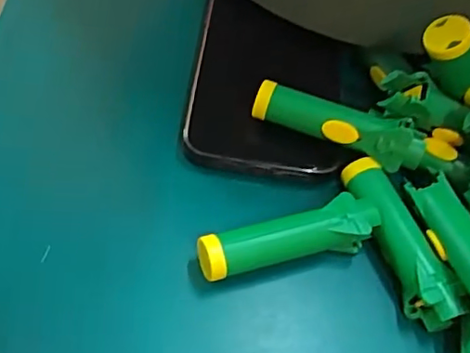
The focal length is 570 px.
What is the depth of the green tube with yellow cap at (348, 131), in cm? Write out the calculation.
Opposite edges: (258, 90), (422, 157)
True size ≈ 8.5 cm
Size in the image = √((422 - 258)² + (157 - 90)²) = 177 px
Depth = focal length · true size / size in the image = 570 · 8.5 / 177 = 27.4 cm
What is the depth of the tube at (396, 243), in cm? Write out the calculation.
Opposite edges: (360, 158), (446, 328)
True size ≈ 8.5 cm
Size in the image = √((446 - 360)² + (328 - 158)²) = 191 px
Depth = focal length · true size / size in the image = 570 · 8.5 / 191 = 25.4 cm
